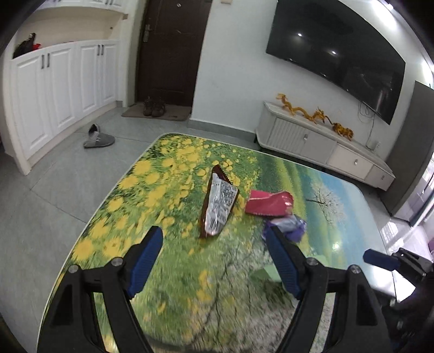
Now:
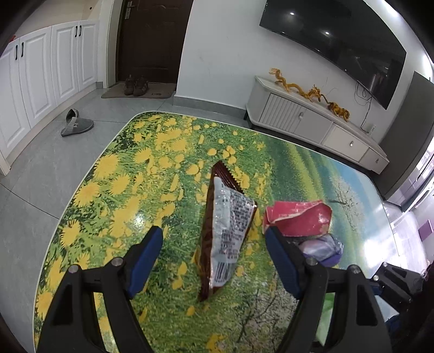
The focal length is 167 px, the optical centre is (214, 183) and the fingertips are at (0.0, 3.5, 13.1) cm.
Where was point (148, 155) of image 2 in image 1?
[172, 162]
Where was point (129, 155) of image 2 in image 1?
[158, 161]
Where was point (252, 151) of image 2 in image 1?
[245, 163]
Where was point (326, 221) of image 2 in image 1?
[290, 204]
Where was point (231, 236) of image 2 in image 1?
[220, 207]
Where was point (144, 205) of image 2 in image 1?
[168, 190]
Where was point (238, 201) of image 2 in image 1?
[226, 187]
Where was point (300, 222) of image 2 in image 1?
[269, 204]
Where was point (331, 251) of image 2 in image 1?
[293, 224]
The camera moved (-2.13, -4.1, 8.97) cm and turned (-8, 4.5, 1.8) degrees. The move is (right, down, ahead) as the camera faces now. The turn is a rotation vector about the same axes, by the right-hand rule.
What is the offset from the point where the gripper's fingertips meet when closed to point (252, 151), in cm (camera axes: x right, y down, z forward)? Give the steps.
In image 1: (245, 163)
Lens distortion: small
Corrected for the turn = (245, 163) rotated by (8, -4.5, -1.8) degrees = (231, 138)
Shift in x = 231 - 252 = -21 px
Pixels from centre = 231 - 214 = 17 px
Depth = (focal length * move right - pixels from centre * move ahead) / shift = (167 * (-2.13) - 17 * 8.97) / (-21) = (-355.71 - 152.49) / (-21) = -508.2 / (-21) = 24.2 cm
Right of the camera: about 5.6 cm
Down from the camera: about -4.8 cm
From the fingertips = (right, down, depth) - fingertips = (5.6, -4.8, 24.2) - (0.0, 3.5, 13.1) = (5.6, -8.3, 11.1) cm
Would closing now pinch that exact spot? no
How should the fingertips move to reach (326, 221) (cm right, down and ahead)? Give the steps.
In image 1: (290, 204)
Lens distortion: too large to triangulate
Depth: about 13.2 cm
Right of the camera: about 10.9 cm
Down from the camera: about 3.7 cm
From the fingertips = (right, down, depth) - fingertips = (10.9, 3.7, 13.2) - (0.0, 3.5, 13.1) = (10.9, 0.2, 0.1) cm
Would closing now pinch that exact spot? no
